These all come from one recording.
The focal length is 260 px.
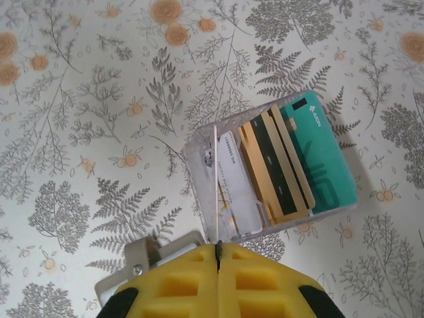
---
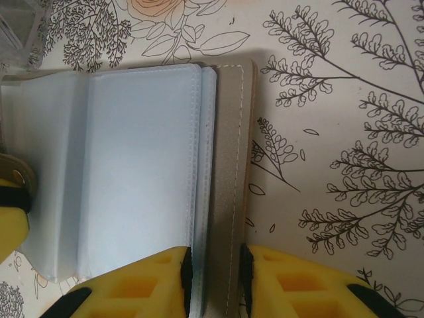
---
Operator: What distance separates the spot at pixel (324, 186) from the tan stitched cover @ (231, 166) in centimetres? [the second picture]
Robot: That's roughly 3.1 cm.
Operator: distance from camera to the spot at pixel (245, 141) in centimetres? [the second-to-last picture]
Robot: I'd estimate 22.8 cm.
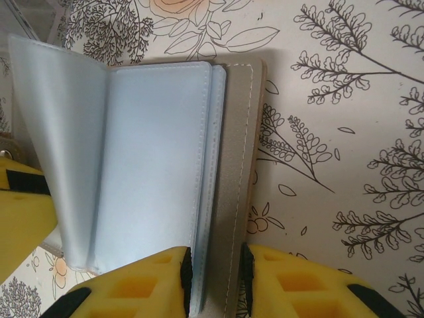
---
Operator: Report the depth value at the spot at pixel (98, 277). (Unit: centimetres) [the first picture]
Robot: Depth: 23.6 cm.
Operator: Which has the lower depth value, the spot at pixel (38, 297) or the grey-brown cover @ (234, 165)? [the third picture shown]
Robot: Pretty sure it's the grey-brown cover @ (234, 165).
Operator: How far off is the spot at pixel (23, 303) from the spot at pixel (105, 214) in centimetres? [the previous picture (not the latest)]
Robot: That's roughly 9.7 cm.
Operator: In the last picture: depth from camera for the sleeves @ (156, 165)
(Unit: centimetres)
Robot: Estimated at 10.1 cm.
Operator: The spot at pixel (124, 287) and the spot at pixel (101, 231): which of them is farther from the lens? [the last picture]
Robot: The spot at pixel (101, 231) is more distant.
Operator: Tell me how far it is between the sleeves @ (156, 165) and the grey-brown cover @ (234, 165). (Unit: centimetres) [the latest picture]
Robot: The distance is about 3.2 cm.
